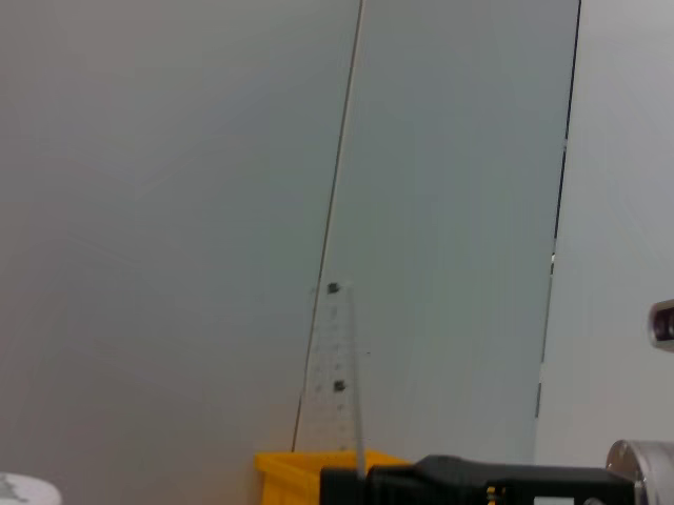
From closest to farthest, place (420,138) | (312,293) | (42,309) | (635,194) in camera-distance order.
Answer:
1. (42,309)
2. (312,293)
3. (420,138)
4. (635,194)

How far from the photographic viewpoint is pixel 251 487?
51.8 cm

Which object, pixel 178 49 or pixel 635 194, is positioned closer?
pixel 178 49

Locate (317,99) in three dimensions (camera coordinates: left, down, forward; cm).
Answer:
(1.1, -13.6, 55.8)

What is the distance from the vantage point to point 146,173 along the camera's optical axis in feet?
1.470

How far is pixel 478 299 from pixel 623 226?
22.0cm

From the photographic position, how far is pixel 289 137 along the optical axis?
1.762 ft

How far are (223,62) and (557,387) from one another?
594 millimetres

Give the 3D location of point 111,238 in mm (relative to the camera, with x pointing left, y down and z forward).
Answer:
(147, -11, 432)

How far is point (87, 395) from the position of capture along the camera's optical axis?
426 mm

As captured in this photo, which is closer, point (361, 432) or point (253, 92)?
point (253, 92)

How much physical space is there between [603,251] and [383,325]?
1.155 ft

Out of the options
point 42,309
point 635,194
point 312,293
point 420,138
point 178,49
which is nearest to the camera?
point 42,309

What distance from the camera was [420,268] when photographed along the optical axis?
0.665 meters

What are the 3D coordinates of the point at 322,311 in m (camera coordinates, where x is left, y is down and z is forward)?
(0.006, 0.051, 0.572)

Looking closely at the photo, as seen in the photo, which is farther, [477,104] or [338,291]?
[477,104]

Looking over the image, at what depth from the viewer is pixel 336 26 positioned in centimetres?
57.1

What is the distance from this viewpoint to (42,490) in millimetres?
150

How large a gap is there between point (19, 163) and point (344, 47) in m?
0.305

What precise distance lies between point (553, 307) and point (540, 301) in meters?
0.022

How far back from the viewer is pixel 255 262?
1.695 feet

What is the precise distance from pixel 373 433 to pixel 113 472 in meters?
0.265

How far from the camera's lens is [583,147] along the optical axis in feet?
2.777
